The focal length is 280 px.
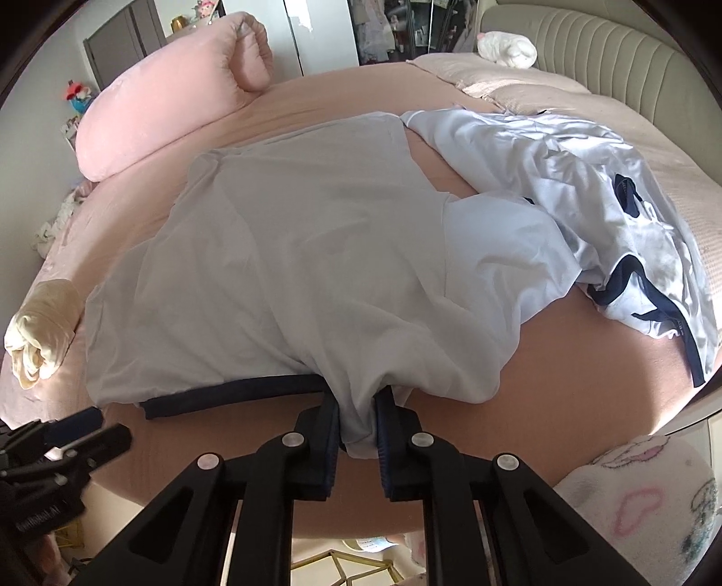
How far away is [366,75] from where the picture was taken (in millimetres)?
668

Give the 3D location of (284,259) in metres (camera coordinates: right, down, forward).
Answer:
(-0.056, -0.039, 0.195)

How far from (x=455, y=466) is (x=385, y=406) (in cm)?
3.8

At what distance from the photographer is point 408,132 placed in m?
0.34

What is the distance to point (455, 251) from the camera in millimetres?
161

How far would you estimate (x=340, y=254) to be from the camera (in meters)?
0.19

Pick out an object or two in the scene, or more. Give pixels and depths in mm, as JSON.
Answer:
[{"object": "pale blue shirt", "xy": [316, 253], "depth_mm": 194}]

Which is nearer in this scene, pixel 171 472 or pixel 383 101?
pixel 171 472

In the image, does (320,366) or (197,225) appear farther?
(197,225)

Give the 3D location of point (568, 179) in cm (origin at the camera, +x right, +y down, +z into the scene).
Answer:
(18.3, -11.8, 17.5)

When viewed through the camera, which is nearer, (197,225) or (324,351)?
(324,351)

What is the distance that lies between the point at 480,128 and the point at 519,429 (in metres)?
0.37

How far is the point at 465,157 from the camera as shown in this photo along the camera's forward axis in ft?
0.89

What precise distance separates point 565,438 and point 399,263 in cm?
15.3

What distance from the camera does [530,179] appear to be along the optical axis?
201 millimetres

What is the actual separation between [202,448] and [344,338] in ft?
0.42

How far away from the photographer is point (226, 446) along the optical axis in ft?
0.50

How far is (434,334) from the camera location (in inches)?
5.37
